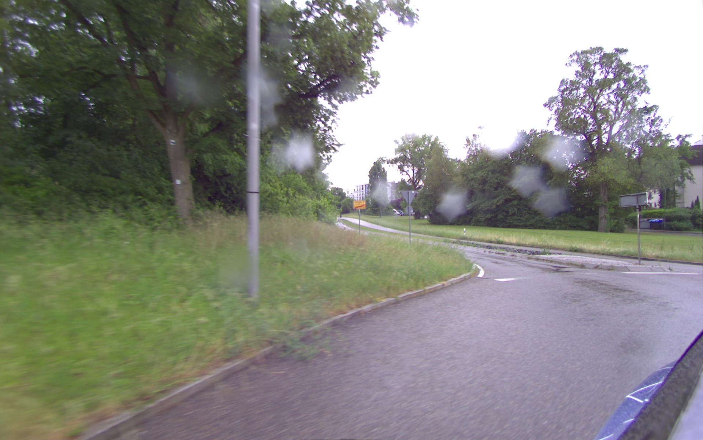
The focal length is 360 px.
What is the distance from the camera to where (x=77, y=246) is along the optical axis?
236 inches

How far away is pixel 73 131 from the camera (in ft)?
53.4

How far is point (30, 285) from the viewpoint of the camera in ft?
13.2

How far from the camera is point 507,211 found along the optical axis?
5811 cm

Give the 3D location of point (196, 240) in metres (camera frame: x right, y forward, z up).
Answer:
(-2.94, 7.12, -0.46)

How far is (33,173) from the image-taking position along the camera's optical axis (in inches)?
437

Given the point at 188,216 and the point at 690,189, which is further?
the point at 690,189

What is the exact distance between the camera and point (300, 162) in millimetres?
12096

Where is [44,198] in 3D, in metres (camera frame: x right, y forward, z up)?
(-7.97, 9.59, 0.43)

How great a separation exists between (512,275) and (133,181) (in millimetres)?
13097

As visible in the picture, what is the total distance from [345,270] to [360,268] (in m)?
0.31

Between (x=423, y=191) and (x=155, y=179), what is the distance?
58.6 metres

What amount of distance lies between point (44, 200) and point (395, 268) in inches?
372

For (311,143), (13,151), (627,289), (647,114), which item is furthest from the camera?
(647,114)

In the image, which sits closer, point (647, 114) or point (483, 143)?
point (647, 114)

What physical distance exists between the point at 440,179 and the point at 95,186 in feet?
207

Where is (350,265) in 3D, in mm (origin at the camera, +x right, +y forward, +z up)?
(65, 6651, -871)

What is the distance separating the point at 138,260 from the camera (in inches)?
209

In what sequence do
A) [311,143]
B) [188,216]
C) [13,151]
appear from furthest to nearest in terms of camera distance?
[13,151]
[311,143]
[188,216]

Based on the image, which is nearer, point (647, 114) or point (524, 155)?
point (647, 114)

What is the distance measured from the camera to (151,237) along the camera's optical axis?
6.75 metres

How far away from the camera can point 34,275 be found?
4213 millimetres

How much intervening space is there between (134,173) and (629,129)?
52.5m
